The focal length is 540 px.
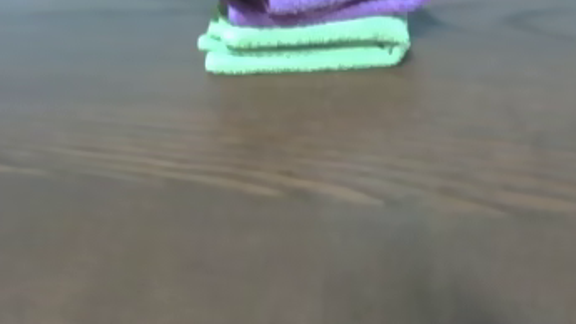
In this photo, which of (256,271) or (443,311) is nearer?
(443,311)

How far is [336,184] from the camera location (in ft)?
1.095

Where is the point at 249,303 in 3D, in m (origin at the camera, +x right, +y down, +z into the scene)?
(-0.019, 0.071, 0.273)

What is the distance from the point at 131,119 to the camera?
16.11 inches

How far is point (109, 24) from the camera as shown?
0.534 metres

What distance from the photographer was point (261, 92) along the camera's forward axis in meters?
0.420

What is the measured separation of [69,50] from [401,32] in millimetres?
287

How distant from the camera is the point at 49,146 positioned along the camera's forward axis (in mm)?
395

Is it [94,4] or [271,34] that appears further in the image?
[94,4]

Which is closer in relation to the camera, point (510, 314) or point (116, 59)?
point (510, 314)

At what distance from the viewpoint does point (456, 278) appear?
269mm

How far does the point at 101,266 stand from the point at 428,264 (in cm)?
17.6

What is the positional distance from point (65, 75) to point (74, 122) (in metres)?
0.071

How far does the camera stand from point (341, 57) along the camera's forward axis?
1.420 ft

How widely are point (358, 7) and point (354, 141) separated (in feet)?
0.393

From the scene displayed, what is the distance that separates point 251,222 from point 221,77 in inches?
6.48

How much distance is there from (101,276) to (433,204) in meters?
0.188

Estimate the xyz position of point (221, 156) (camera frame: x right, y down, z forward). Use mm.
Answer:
(-43, -3, 366)

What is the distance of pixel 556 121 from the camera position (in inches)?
14.12

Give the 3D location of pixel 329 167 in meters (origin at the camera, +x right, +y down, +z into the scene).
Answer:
(0.027, 0.004, 0.346)

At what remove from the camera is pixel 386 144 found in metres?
0.357

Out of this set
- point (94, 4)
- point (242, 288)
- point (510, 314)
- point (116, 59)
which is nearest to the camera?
point (510, 314)

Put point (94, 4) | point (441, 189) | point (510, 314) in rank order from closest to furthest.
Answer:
point (510, 314) → point (441, 189) → point (94, 4)
